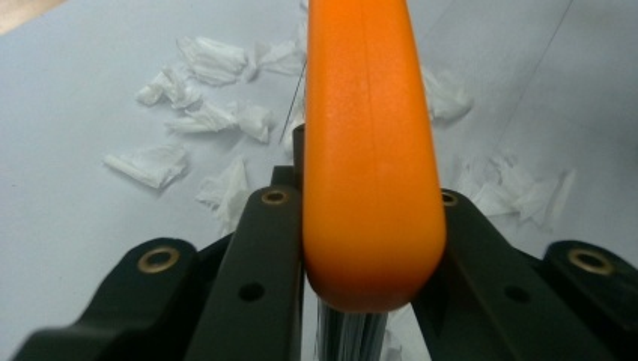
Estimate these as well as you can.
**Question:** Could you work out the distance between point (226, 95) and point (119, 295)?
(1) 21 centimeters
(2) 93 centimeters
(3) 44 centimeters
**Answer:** (1)

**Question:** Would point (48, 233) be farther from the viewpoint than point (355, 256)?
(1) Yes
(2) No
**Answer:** (1)

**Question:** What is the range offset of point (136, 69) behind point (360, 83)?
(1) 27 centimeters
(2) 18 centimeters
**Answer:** (2)

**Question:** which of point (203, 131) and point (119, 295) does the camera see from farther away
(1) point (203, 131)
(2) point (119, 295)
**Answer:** (1)

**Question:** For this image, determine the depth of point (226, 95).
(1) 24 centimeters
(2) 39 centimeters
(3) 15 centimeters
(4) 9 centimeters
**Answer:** (1)

